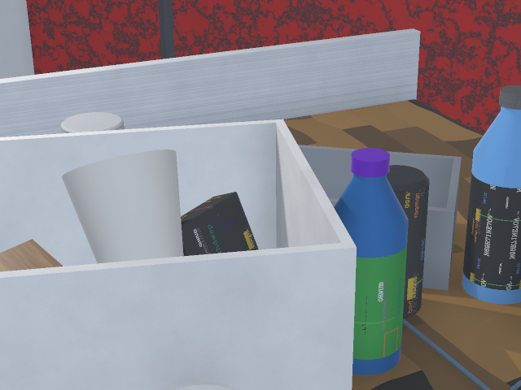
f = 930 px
### What is the distance between the cup seen at column 129, row 205 and the bottle seen at column 375, row 261, measured point to point?
A. 197 millimeters
B. 564 millimeters
C. 333 millimeters
D. 116 millimeters
A. 197 millimeters

### Nearer to camera: the surface at column 369, row 256, or the surface at column 168, row 361?
A. the surface at column 369, row 256
B. the surface at column 168, row 361
B. the surface at column 168, row 361

### Give the depth of the cup seen at column 129, row 205 relative to the camera.
A. 247 millimeters
B. 150 millimeters
C. 667 millimeters
D. 406 millimeters
C. 667 millimeters

### I'd like to know which is nearer the camera: the surface at column 403, row 109 or the bottle seen at column 375, row 261.
A. the surface at column 403, row 109
B. the bottle seen at column 375, row 261
B. the bottle seen at column 375, row 261

### Looking at this photo, is the surface at column 477, row 276 farther from the camera than the surface at column 361, row 348?
A. No
B. Yes
B. Yes

